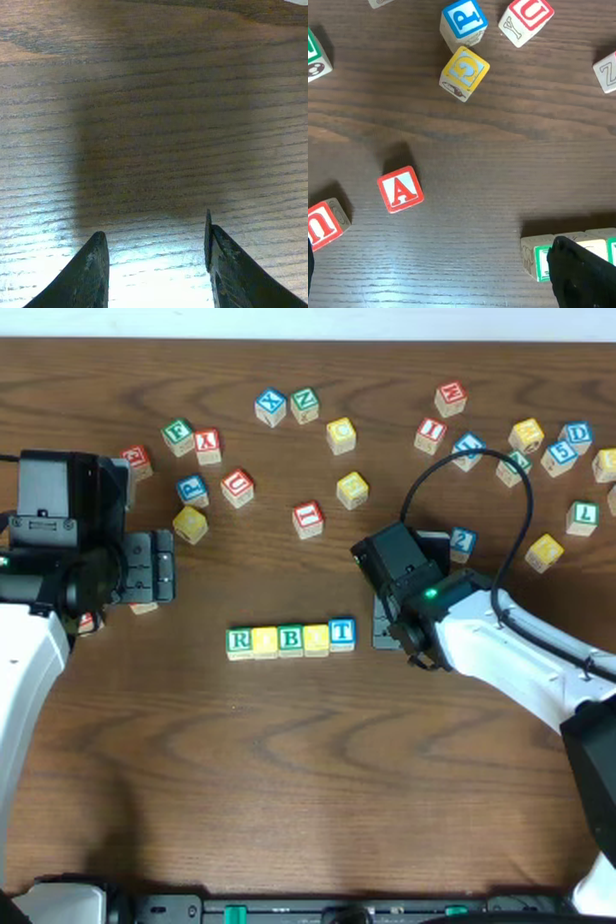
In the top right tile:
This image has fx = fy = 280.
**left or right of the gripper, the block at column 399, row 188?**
left

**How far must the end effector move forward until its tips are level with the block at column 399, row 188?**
approx. 11.4 cm

